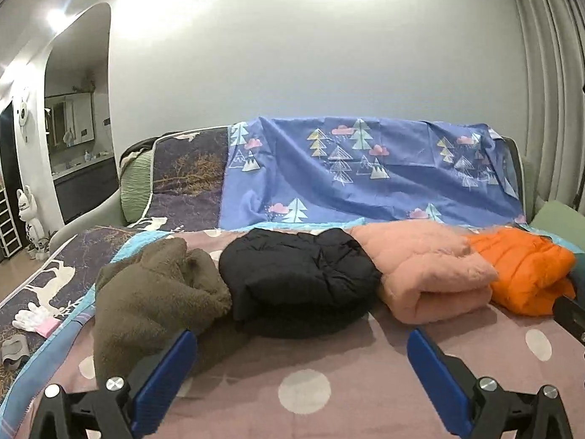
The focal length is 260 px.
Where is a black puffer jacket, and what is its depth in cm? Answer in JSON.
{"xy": [294, 286], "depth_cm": 35.4}
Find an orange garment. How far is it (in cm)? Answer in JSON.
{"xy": [516, 255], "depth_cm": 41.0}
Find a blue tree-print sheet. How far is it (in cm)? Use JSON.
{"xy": [312, 170], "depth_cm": 109.1}
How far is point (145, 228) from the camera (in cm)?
104.6
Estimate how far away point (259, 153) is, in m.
1.116
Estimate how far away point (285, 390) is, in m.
0.318
